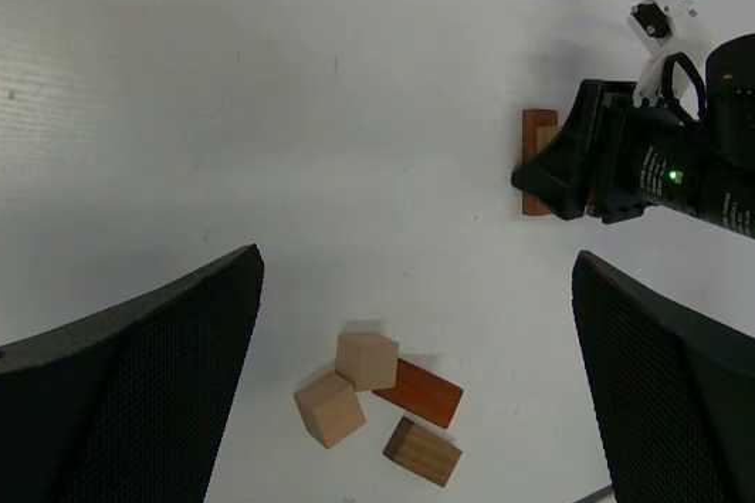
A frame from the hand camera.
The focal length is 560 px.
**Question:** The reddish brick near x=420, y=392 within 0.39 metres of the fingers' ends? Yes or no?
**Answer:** yes

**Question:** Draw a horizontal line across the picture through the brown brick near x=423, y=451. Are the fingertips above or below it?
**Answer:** above

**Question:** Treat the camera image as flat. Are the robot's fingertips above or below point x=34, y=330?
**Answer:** above

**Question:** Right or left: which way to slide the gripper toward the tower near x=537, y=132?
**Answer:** right

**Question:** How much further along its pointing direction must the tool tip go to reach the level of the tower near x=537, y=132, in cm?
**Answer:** 25.2 centimetres

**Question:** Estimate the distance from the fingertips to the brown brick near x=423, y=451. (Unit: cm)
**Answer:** 30.8 centimetres

